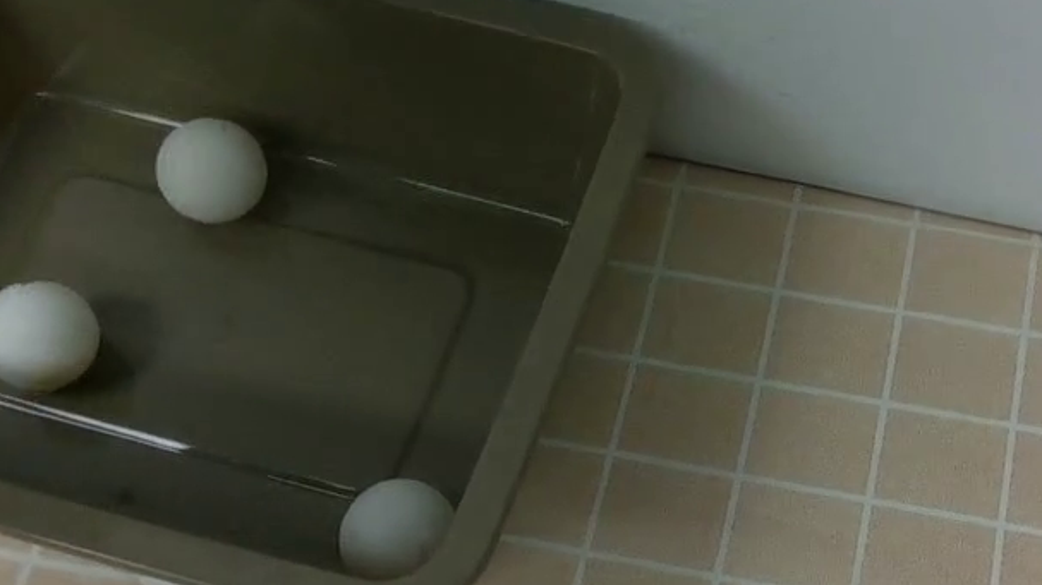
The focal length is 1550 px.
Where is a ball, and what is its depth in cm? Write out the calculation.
Position in the image: (210, 165)
Endpoints: (162, 195), (257, 147)
Size in pixels = √((257 − 162)² + (195 − 147)²) = 106 px
Real size ≈ 4.0 cm
Depth = focal length × real size / size in pixels = 1550 × 4.0 / 106 = 58.5 cm
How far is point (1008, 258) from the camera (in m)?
0.60
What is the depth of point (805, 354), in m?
0.59
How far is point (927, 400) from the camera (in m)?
0.58
